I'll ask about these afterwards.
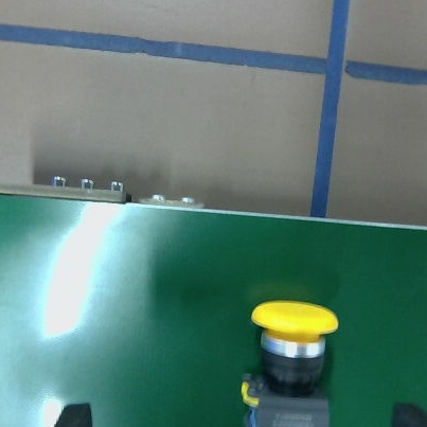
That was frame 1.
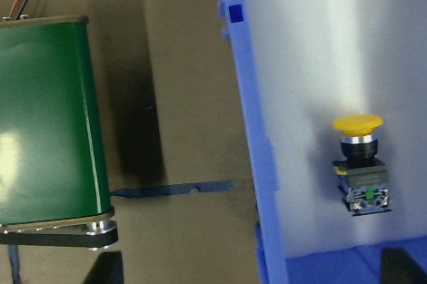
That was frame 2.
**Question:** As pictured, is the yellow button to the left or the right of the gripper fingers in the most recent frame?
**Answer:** right

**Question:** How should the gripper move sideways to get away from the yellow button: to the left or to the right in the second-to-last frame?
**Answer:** left

